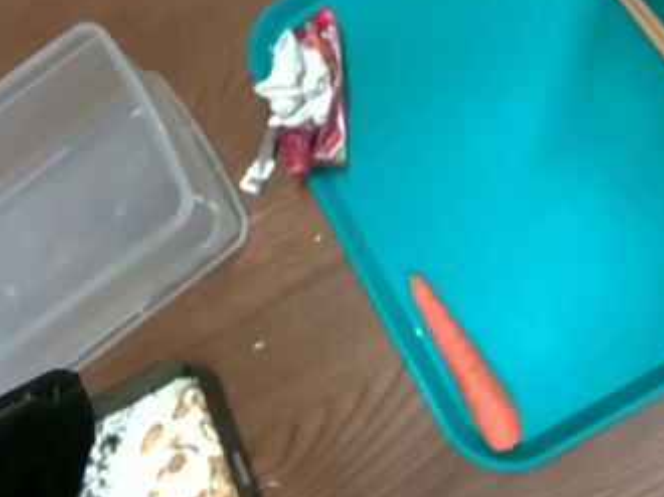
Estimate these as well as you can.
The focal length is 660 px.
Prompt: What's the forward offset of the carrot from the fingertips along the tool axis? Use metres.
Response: 0.243 metres.

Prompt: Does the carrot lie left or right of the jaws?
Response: Right.

